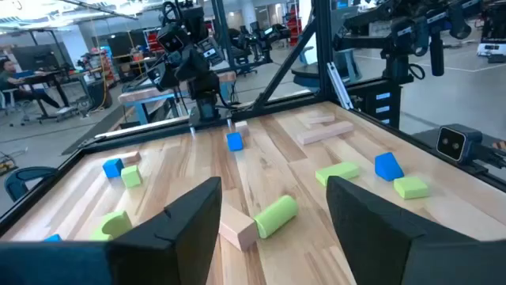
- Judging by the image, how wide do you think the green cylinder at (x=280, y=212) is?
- 2.8 centimeters
